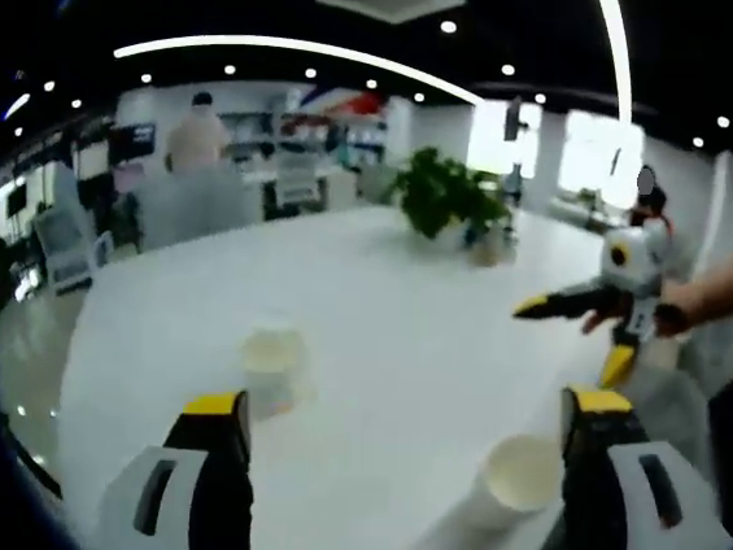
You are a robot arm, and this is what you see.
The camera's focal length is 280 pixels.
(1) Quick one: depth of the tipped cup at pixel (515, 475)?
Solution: 14.9 cm from the camera.
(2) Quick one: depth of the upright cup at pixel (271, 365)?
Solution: 29.0 cm from the camera.
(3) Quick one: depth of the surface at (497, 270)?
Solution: 74.3 cm from the camera.
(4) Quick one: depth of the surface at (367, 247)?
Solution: 86.7 cm from the camera.
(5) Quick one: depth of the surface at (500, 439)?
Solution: 27.0 cm from the camera.
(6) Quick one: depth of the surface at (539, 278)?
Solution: 70.5 cm from the camera.
